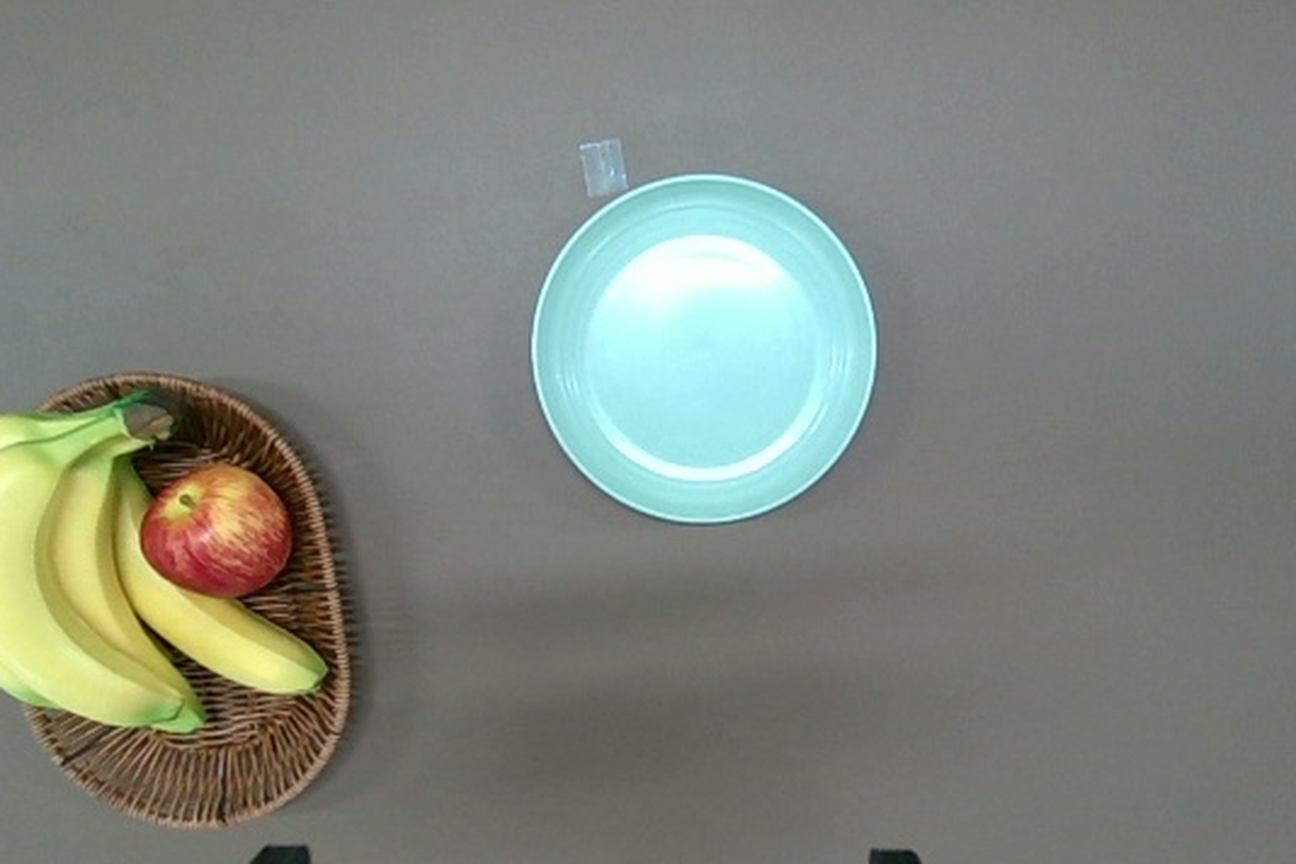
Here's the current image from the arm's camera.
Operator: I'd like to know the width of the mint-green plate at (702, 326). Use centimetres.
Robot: About 19.7 centimetres, judging by the image.
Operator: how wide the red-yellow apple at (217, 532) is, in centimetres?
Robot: 7.5 centimetres or so.
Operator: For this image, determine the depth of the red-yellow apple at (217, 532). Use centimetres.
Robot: It's 52.3 centimetres away.
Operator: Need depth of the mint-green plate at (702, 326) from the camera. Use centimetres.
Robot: Approximately 55.9 centimetres.
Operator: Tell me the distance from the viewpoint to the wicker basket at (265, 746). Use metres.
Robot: Depth: 0.597 metres.
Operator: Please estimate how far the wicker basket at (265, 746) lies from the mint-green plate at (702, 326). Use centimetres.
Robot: Best guess: 38.1 centimetres.
